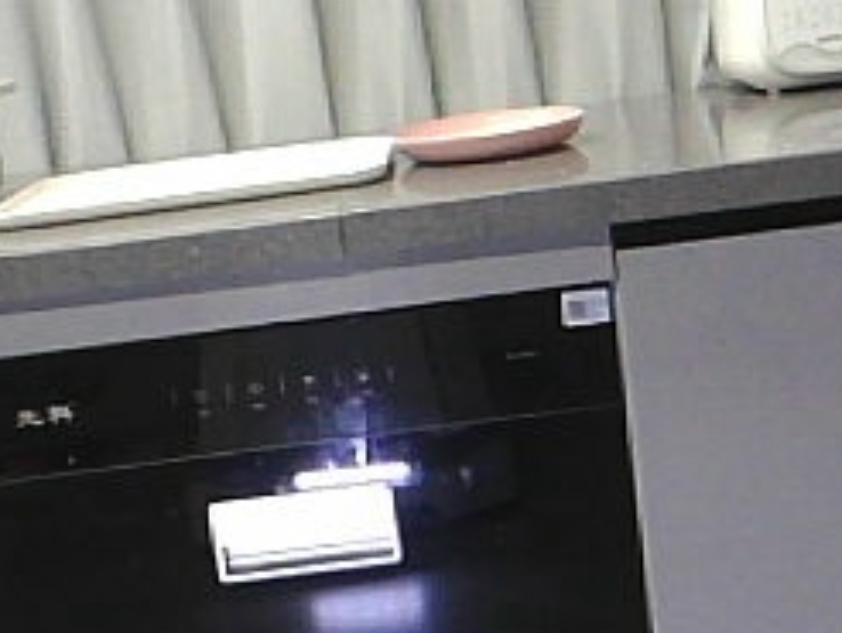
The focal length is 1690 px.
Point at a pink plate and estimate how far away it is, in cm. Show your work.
Location: (494, 135)
Edges: (398, 145), (578, 125)
Size in pixels = sqrt((578 - 398)**2 + (145 - 125)**2) = 181 px
True size ~ 17.7 cm
Distance from the camera = focal length * true size / size in pixels = 1690 * 17.7 / 181 = 165.3 cm
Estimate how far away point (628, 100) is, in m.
1.997
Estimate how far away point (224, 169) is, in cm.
173.6
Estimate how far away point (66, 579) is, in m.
1.519
